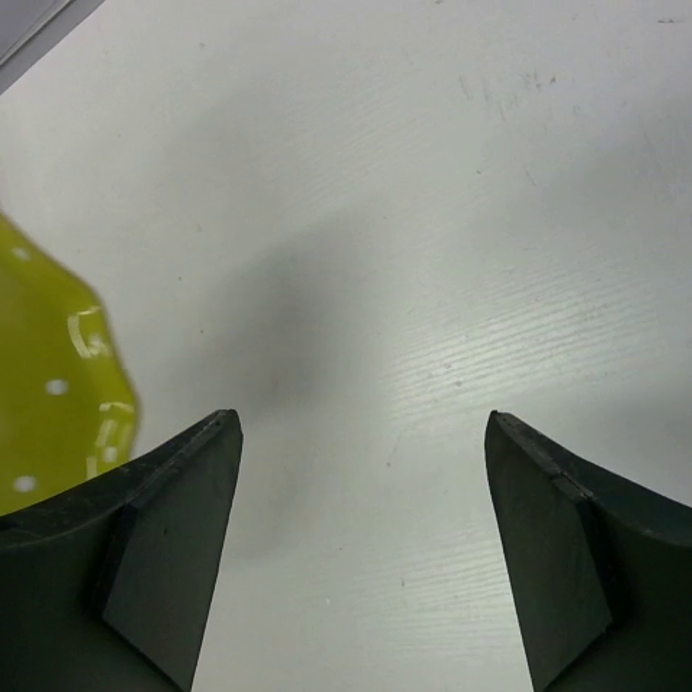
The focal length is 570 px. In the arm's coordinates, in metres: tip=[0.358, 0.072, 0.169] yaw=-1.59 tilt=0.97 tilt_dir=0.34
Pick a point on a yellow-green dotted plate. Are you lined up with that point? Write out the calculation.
Yellow-green dotted plate: at (20, 404)
Where the gripper would land if lowered vertically: (511, 389)
Error right in the picture: about -0.161 m
Error up in the picture: about -0.001 m
Picture right, in the arm's axes = (cos(yaw), sin(yaw)) = (cos(-1.59), sin(-1.59)) = (-0.019, -1.000)
Picture up, in the arm's axes = (-sin(yaw), cos(yaw)) = (1.000, -0.019)
Move = error right * picture right + error up * picture up = -0.161 * (-0.019, -1.000) + (-0.001) * (1.000, -0.019) = (0.002, 0.161) m
New position = tip + move = (0.358, 0.072) + (0.002, 0.161) = (0.360, 0.233) m
Length of the move = sqrt(0.002^2 + 0.161^2) = 0.161 m
Lined up (within 0.02 m)? 0.161 >= 0.02, so no
